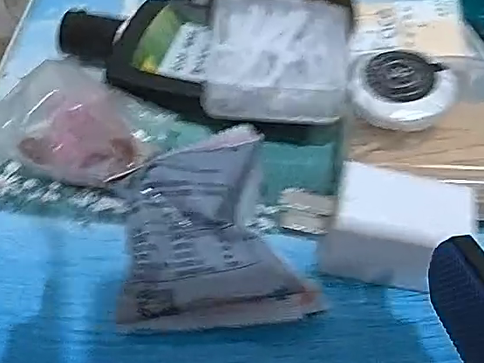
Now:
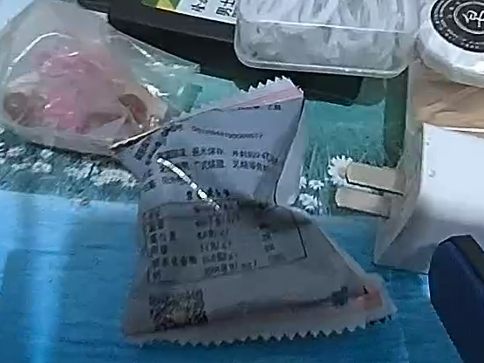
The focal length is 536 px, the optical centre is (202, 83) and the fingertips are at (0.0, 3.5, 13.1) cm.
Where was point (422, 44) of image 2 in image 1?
[351, 98]
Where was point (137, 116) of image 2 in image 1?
[126, 156]
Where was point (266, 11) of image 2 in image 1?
[228, 73]
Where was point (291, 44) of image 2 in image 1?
[248, 99]
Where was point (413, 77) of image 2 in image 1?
[348, 123]
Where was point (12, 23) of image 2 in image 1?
[25, 81]
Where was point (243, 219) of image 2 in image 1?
[207, 234]
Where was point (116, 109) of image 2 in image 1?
[110, 150]
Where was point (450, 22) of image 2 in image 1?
[377, 78]
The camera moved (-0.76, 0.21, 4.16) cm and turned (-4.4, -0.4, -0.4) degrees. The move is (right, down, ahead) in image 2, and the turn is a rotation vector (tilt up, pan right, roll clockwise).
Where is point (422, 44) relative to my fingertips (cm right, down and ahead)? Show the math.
Same point in image 1: (351, 98)
Lens distortion: too large to triangulate
Depth by eye ≈ 14.5 cm
Right of the camera ≈ 6.3 cm
Down from the camera ≈ -1.1 cm
From the fingertips = (right, down, depth) - fingertips = (6.3, -1.1, 14.5) - (0.0, 3.5, 13.1) = (6.3, -4.6, 1.4) cm
Would closing now pinch that exact spot? no
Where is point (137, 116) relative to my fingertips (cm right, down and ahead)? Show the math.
Same point in image 1: (126, 156)
Lens distortion: small
Without the rotation = (126, 156) rotated by (4.4, 0.4, 0.4) degrees = (130, 114)
Parallax in x = 130 - 137 = -7 px, too small to triangulate
Depth by eye ≈ 16.2 cm
Right of the camera = (x - centre x) * depth / focal length = (137 - 202) * 16.2 / 536 = -2.0 cm
Down from the camera = (y - centre y) * depth / focal length = (116 - 83) * 16.2 / 536 = 1.0 cm
From the fingertips = (right, down, depth) - fingertips = (-2.0, 1.0, 16.2) - (0.0, 3.5, 13.1) = (-2.0, -2.5, 3.1) cm
Would closing now pinch that exact spot? no
